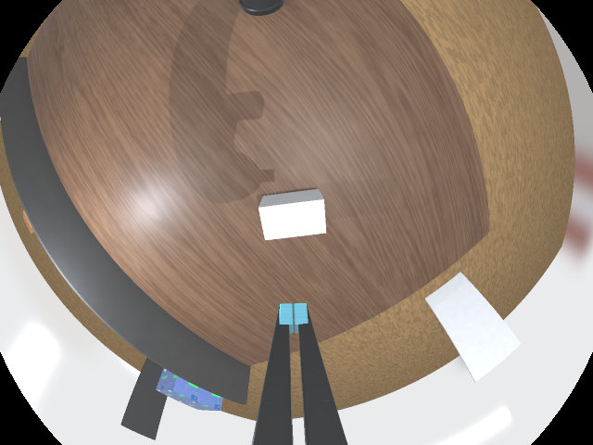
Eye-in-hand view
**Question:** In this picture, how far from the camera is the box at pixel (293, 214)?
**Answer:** About 13.4 inches

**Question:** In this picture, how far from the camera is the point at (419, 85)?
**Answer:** About 11.9 inches

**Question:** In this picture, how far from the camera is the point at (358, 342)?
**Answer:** About 64.4 inches

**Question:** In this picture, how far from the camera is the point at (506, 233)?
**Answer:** About 48.0 inches

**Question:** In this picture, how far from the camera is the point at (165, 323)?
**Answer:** About 20.2 inches

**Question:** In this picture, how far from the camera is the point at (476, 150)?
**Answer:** About 14.0 inches

